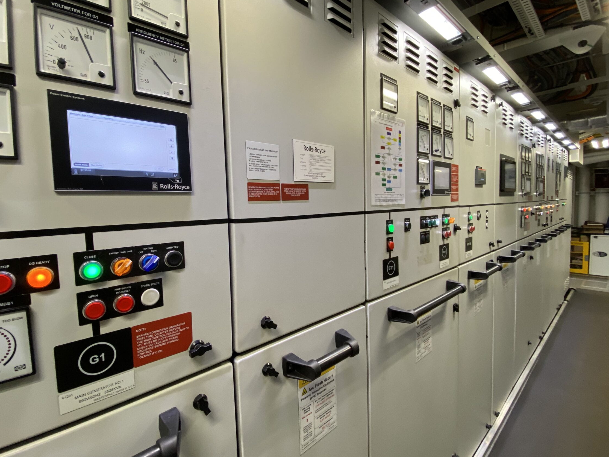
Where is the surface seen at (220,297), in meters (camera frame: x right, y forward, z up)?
(-0.22, 0.72, -0.18)

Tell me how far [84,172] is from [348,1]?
109 cm

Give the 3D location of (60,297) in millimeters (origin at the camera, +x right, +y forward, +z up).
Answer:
(-462, 503, -130)

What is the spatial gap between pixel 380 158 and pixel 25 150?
112cm

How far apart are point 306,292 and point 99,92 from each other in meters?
0.75

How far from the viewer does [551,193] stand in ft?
13.5

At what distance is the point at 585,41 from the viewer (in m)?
2.05

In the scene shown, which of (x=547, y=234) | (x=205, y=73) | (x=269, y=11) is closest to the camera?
(x=205, y=73)

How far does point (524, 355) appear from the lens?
10.3 ft

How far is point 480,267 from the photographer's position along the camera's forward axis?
6.62ft

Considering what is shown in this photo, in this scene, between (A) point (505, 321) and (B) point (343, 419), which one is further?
(A) point (505, 321)

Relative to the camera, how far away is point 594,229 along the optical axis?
6.94 meters

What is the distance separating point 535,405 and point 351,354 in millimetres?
2880

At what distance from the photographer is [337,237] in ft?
3.40

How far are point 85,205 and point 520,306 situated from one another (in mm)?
3524

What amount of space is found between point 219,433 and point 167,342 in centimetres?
30

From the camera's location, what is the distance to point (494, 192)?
2.29 m

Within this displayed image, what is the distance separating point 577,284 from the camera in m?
6.51

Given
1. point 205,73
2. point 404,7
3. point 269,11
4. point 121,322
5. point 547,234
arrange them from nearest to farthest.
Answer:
1. point 121,322
2. point 205,73
3. point 269,11
4. point 404,7
5. point 547,234

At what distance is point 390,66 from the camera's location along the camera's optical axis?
1.26 metres

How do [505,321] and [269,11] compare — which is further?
[505,321]

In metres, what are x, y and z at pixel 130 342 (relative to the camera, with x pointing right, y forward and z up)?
(-0.38, 0.59, -0.25)

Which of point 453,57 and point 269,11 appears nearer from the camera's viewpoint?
point 269,11
